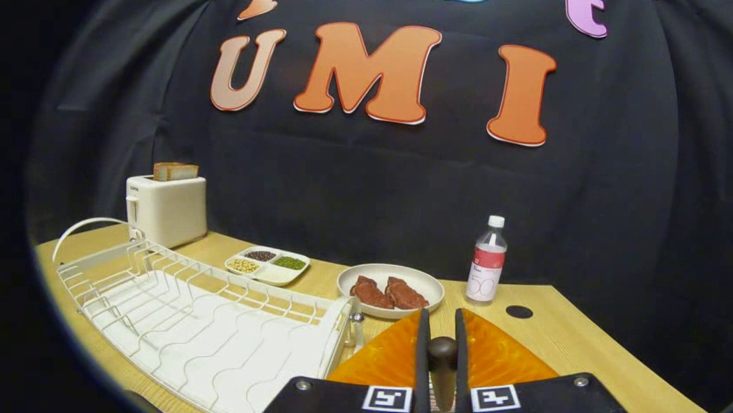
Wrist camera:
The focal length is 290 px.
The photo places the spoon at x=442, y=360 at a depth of 4 inches.
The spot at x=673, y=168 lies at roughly 18 inches from the camera.
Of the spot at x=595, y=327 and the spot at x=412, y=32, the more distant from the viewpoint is the spot at x=412, y=32.
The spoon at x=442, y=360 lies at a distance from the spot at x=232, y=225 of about 31 inches.
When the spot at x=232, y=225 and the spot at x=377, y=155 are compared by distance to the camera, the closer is the spot at x=377, y=155.
